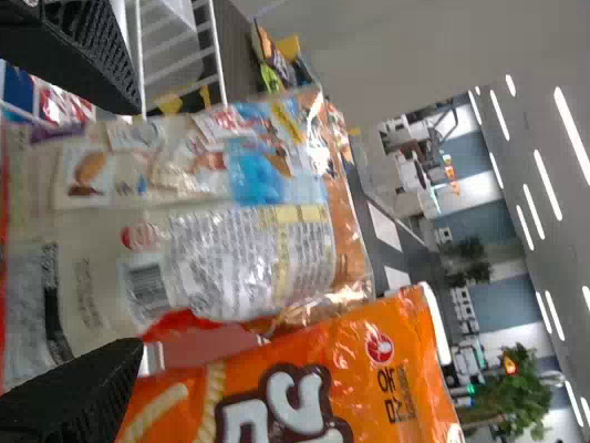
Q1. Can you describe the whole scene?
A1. Shiny packaged snack bags fill the near part of the view, with dark gripper parts at the left edge. Behind them is a large indoor room with long ceiling lights, windows and some green plants. The picture is tilted, so the room appears to lean.

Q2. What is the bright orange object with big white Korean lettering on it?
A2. It is a packaged bag of snacks.

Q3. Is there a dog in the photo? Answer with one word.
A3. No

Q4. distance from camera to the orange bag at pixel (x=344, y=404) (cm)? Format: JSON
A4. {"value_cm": 20.0}

